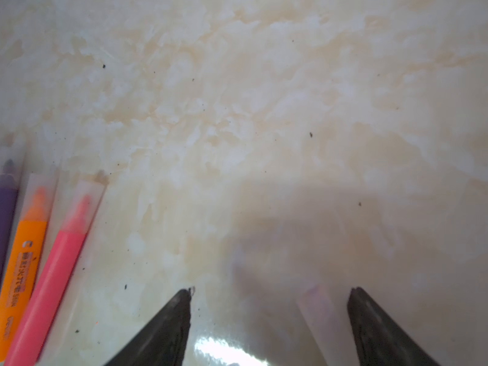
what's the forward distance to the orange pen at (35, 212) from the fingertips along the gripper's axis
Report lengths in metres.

0.078 m.

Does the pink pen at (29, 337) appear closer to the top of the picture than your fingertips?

No.

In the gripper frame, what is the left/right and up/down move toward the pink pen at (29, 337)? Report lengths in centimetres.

Move the gripper 16.5 cm left and 6.5 cm down.

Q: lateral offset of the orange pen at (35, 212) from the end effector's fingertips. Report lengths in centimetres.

From here, 18.7 cm left.

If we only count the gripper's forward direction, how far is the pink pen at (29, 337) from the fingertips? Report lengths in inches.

0.9 in more.

